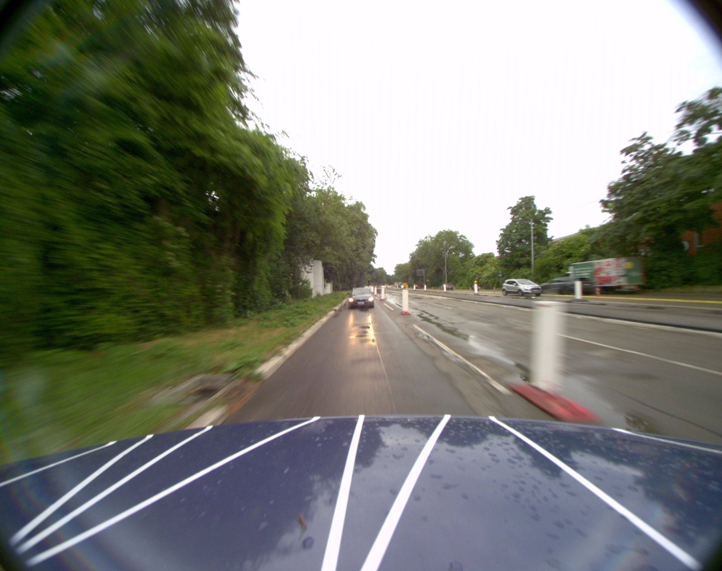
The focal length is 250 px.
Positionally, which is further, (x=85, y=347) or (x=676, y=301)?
(x=676, y=301)

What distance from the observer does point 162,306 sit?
6.17m

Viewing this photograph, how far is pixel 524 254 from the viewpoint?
38.5m

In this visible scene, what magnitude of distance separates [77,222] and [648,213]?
98.0 feet

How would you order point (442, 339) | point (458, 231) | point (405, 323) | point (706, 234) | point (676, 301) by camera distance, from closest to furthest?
point (442, 339), point (405, 323), point (676, 301), point (706, 234), point (458, 231)

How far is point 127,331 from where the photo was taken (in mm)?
5569

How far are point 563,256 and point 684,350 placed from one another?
29.3 metres

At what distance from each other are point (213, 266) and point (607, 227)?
36.8m

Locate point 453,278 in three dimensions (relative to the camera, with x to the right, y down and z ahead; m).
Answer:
(26.46, -2.90, 74.08)

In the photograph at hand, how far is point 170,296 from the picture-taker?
20.6 ft

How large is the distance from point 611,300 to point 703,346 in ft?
47.2

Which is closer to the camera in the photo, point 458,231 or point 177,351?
point 177,351

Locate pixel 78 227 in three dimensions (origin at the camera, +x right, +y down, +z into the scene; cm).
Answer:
(-567, -121, 506)

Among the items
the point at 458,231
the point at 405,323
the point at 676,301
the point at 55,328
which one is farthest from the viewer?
the point at 458,231

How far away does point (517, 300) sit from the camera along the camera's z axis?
20330 millimetres

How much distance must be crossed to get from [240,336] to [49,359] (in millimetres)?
3420

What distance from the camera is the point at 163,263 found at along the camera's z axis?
19.0 feet

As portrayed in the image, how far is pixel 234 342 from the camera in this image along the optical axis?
6.52m

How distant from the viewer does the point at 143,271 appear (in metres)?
5.76

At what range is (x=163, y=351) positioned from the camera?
491 cm

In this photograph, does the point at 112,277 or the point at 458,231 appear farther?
the point at 458,231

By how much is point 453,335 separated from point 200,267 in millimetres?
8503

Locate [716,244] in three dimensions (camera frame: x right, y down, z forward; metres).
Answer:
(25.74, -3.20, 18.42)
